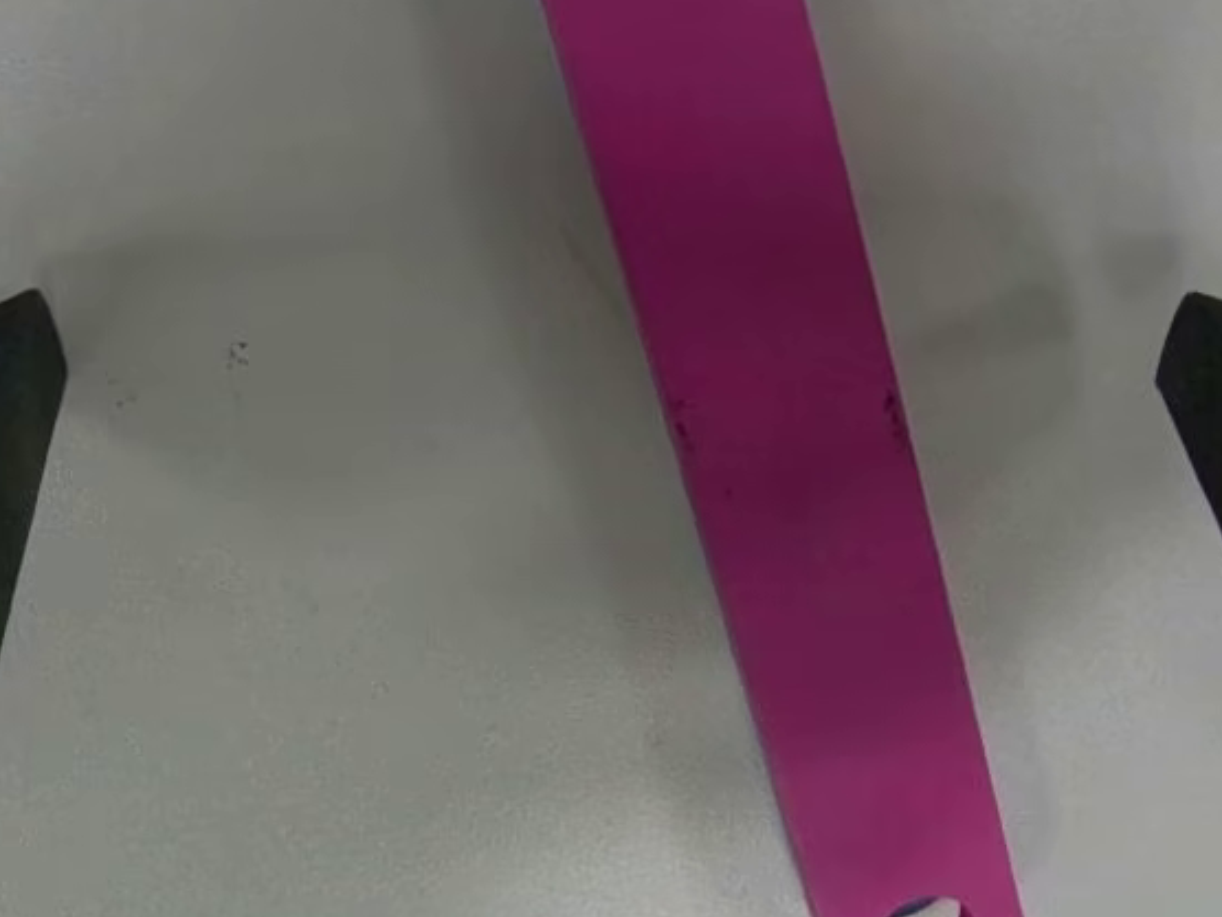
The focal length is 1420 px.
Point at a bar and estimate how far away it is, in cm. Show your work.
Pixel: (752, 328)
Endpoints: (642, 338), (874, 280)
Apparent size = sqrt((874 - 642)^2 + (338 - 280)^2) = 239 px
Real size: about 2.0 cm
Distance from the camera = focal length * real size / apparent size = 1420 * 2.0 / 239 = 11.9 cm
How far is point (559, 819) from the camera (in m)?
0.143
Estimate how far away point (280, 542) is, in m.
0.133
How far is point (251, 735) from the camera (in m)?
0.138
